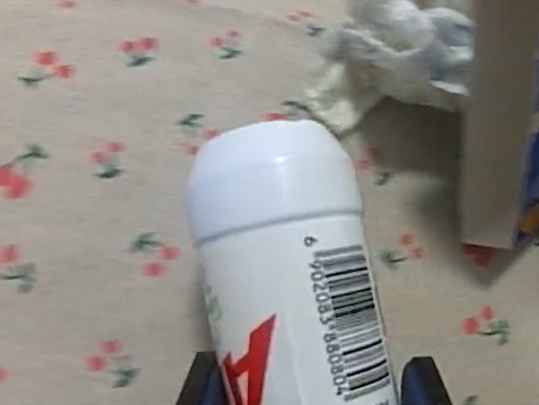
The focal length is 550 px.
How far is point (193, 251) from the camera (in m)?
0.156
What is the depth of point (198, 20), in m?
0.177
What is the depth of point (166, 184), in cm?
15.9
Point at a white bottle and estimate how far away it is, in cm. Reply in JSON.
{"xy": [305, 314], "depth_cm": 9.7}
